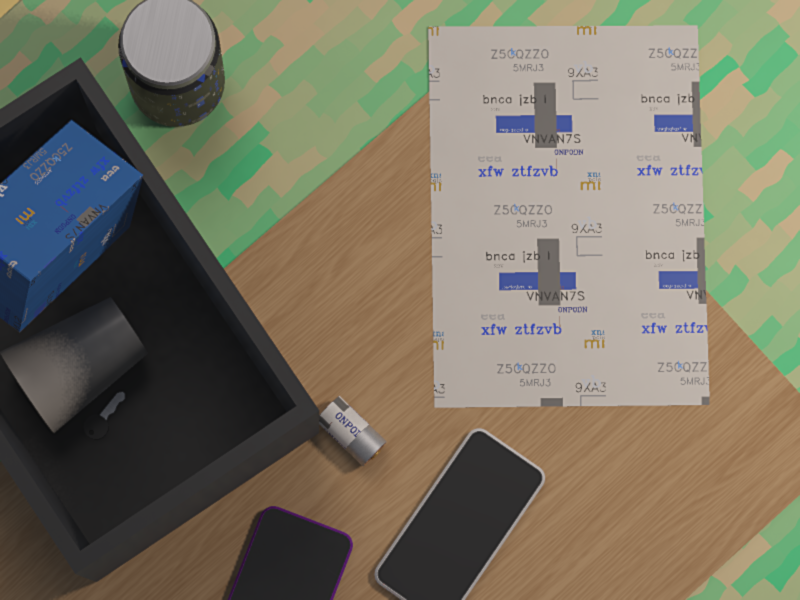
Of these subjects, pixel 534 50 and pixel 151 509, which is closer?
pixel 151 509

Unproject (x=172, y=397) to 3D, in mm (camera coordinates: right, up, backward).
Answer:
(-172, -74, -1875)

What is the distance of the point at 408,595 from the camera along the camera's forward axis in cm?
185.4

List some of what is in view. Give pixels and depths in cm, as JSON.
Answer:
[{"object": "box", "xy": [59, 219], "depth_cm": 169.3}]

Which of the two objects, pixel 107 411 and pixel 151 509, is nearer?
pixel 151 509

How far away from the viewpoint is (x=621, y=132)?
1.919m

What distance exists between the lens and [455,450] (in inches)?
73.98

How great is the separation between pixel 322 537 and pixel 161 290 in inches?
8.83

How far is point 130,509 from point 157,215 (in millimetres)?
221

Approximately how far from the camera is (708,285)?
6.255 ft

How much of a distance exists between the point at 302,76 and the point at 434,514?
1.160 feet

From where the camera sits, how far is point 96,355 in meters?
1.814

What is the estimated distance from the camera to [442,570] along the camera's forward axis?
1857 mm

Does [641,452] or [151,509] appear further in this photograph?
[641,452]

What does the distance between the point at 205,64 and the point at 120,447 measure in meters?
0.301

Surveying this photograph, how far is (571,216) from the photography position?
6.261 feet

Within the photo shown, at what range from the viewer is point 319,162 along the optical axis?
191.0 centimetres

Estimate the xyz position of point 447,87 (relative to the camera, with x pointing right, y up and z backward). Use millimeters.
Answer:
(37, 164, -1920)
